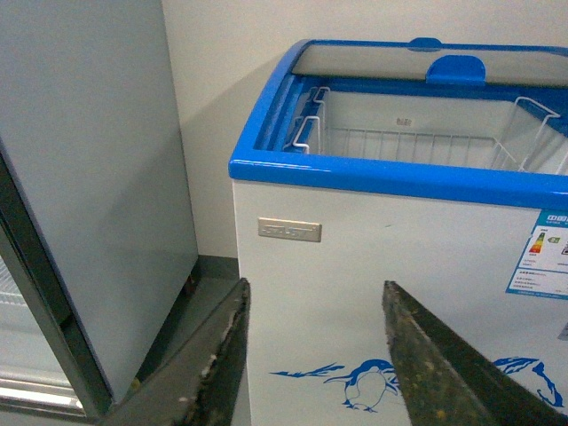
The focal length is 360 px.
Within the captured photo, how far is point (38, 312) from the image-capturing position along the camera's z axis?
571 millimetres

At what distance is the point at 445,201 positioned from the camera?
33.8 centimetres

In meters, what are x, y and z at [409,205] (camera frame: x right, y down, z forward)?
(0.123, -0.012, 0.346)

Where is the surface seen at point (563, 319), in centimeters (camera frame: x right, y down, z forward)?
(30.8, 11.3, 38.7)

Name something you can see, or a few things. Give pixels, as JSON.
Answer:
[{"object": "tall grey cabinet", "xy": [88, 177]}]

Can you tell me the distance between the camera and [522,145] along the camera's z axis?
0.679m

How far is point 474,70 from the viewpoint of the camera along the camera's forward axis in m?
0.489

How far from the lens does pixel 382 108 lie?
806 millimetres

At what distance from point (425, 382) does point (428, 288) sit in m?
0.349

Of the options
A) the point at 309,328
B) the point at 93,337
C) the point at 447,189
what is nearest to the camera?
the point at 447,189

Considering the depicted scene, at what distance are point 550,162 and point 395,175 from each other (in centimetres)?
42.4

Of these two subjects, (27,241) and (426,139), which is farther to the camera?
(426,139)

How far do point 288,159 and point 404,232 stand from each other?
140 mm

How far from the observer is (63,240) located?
0.585m

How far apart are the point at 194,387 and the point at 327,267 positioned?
352 millimetres

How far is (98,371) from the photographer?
0.718 m

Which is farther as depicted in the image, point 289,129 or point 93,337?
point 93,337

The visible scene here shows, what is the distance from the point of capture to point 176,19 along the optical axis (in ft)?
2.731
